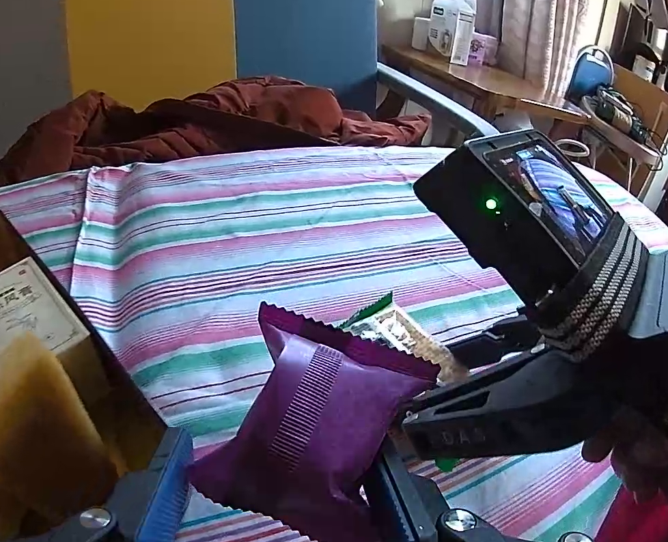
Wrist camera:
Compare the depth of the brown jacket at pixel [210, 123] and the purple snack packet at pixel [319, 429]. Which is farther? the brown jacket
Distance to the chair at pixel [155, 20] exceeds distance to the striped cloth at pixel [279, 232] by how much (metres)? 0.390 m
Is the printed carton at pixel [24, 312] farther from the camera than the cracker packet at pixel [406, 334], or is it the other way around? the cracker packet
